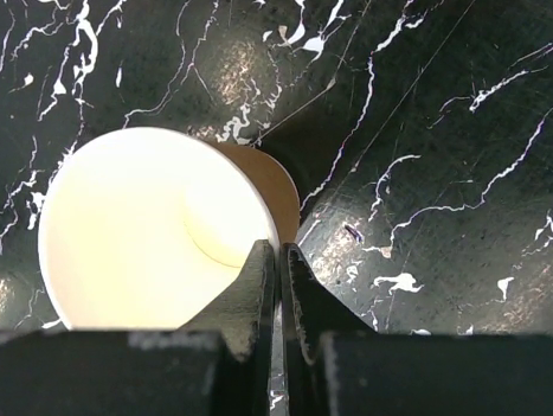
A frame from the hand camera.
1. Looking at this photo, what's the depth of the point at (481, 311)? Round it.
About 23 cm from the camera.
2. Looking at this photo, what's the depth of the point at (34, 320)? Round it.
About 31 cm from the camera.
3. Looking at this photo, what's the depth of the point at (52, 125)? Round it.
About 27 cm from the camera.
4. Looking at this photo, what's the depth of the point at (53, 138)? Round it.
About 27 cm from the camera.
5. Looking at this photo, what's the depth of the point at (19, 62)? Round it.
About 26 cm from the camera.
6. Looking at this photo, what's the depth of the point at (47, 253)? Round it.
About 16 cm from the camera.
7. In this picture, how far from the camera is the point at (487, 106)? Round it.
Somewhere near 20 cm.
